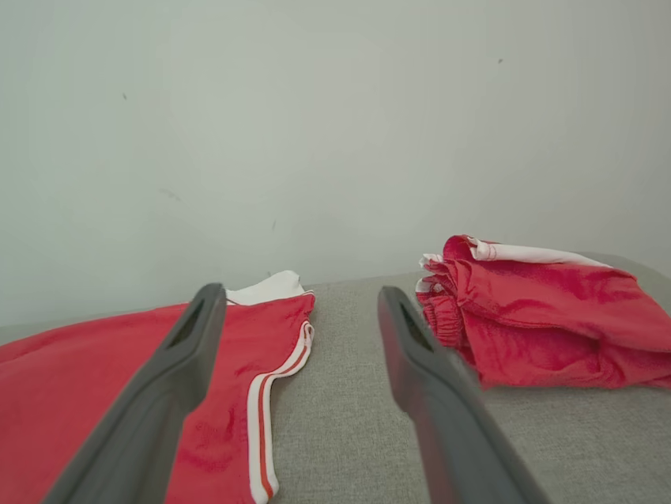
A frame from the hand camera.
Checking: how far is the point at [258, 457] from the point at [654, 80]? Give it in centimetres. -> 74.0 cm
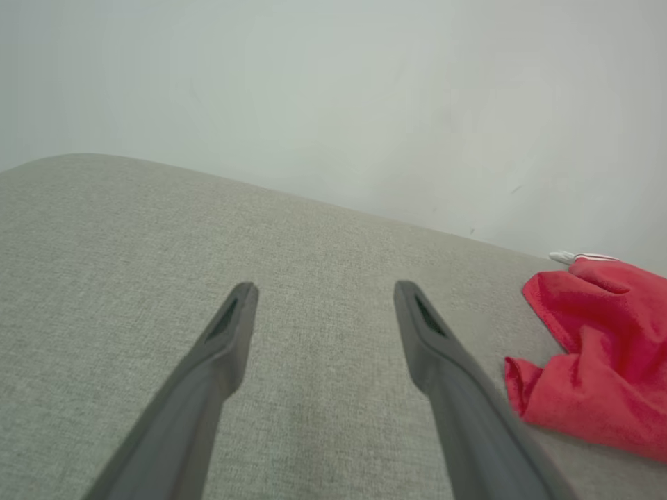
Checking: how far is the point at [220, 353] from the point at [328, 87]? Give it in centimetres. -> 54.4 cm
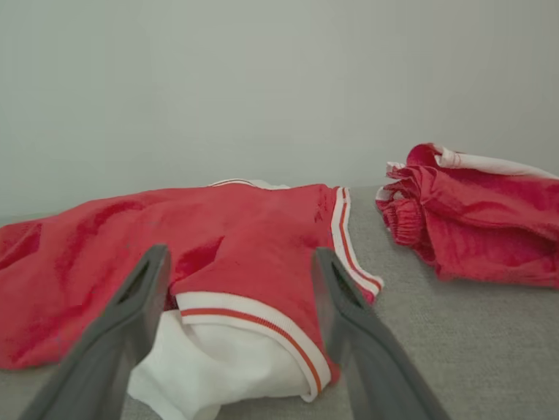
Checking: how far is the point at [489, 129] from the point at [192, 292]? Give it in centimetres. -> 63.0 cm
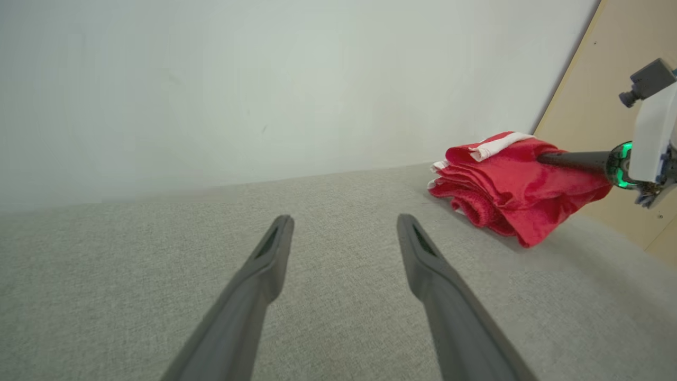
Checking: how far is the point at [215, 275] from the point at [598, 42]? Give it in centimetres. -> 144.0 cm
